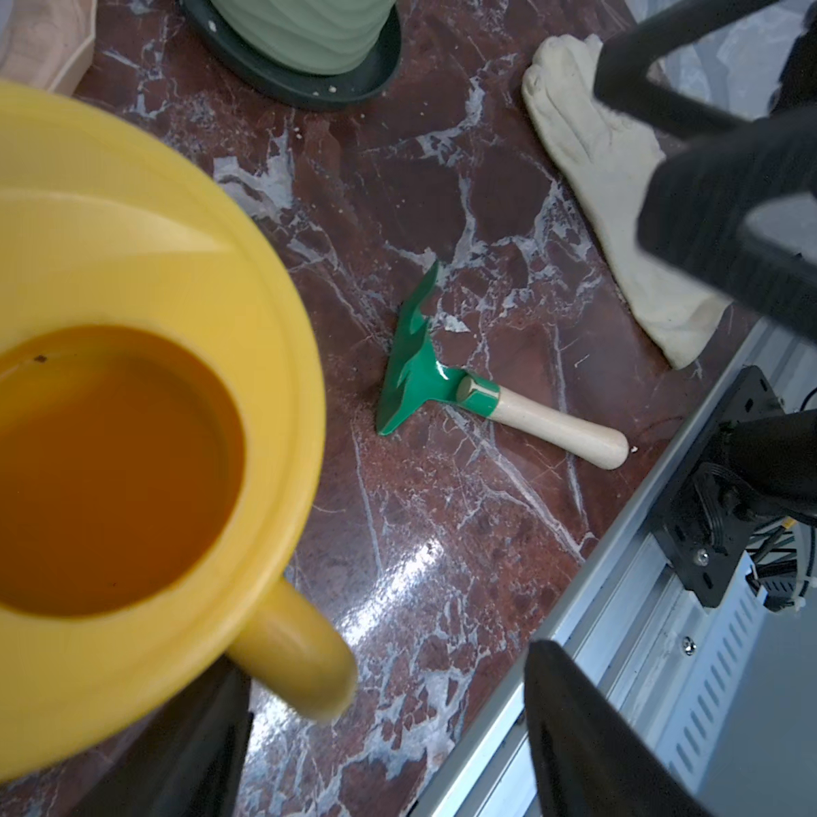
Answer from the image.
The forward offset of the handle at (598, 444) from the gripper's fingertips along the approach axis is six inches.
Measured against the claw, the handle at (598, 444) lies right.
